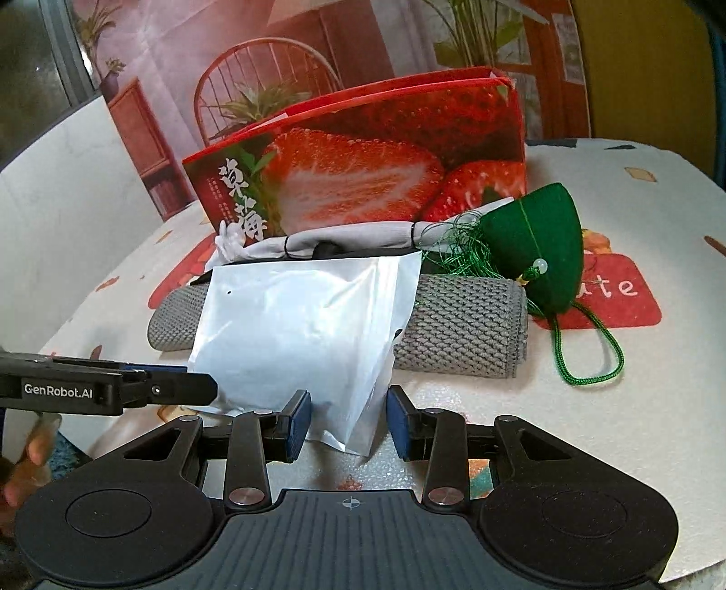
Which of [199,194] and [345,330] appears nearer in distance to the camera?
[345,330]

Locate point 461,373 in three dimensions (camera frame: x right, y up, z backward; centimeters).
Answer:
(5.9, -2.9, -17.1)

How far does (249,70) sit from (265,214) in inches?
23.08

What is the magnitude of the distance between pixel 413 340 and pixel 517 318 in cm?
5.5

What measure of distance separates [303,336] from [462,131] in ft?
0.57

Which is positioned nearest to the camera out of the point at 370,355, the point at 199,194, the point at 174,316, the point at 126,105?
the point at 370,355

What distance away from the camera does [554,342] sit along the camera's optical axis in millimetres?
169

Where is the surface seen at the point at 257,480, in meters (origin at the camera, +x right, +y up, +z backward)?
(-0.019, -0.033, -0.061)

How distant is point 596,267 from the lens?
0.658 feet

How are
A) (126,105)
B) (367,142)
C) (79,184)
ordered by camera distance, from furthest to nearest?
1. (79,184)
2. (126,105)
3. (367,142)

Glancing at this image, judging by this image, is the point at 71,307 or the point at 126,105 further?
the point at 71,307

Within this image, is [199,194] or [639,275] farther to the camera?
[199,194]

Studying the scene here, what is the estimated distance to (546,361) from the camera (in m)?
0.16

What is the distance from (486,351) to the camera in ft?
0.51

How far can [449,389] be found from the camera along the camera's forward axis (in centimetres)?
17.0

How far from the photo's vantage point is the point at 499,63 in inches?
18.52

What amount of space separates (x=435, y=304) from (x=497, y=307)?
3.3 cm

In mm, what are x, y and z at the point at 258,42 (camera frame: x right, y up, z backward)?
(-204, 621, -557)

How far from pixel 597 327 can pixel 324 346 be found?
0.537 feet

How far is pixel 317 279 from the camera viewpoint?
0.21 meters

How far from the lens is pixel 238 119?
0.72 meters

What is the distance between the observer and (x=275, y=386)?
0.18 meters

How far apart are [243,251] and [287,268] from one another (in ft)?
0.37
